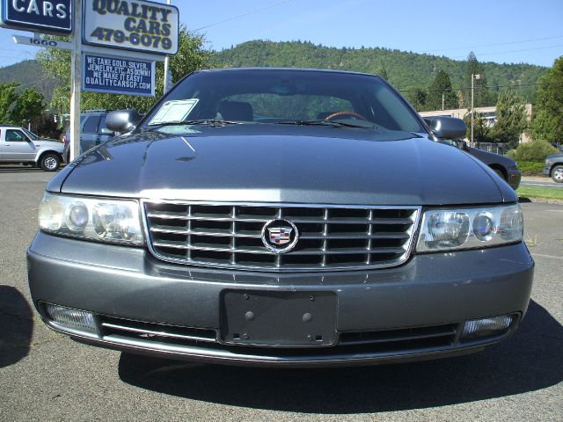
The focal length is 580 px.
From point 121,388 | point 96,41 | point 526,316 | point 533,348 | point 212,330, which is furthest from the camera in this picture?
point 96,41

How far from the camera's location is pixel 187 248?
2203 mm

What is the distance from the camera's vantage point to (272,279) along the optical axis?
2.12 m

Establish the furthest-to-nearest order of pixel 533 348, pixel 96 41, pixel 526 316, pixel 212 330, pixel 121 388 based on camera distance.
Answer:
1. pixel 96 41
2. pixel 526 316
3. pixel 533 348
4. pixel 121 388
5. pixel 212 330

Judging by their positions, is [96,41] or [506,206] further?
[96,41]

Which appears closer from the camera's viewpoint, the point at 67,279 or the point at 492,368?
the point at 67,279

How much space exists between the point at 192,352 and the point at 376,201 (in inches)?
35.3

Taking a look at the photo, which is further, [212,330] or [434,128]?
[434,128]

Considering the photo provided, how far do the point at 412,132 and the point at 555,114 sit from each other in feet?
197

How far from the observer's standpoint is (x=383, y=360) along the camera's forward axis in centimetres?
219

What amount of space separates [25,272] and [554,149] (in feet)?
126

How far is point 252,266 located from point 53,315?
0.90 metres

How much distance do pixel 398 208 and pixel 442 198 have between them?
0.22 meters

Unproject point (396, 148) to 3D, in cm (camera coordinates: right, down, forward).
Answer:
(55, -30, 280)

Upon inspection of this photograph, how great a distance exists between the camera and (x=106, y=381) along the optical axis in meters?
2.65

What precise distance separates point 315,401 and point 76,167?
148cm

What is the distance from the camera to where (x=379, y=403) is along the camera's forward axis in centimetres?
245

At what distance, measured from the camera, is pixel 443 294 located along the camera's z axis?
2.18 meters

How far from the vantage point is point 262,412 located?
92.5 inches

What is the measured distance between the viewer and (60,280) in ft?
7.51

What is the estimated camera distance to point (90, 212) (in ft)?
7.75

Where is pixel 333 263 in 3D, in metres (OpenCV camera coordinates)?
(0.20, 0.20, 2.20)

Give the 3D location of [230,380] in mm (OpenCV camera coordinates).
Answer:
(-231, 773, 2654)
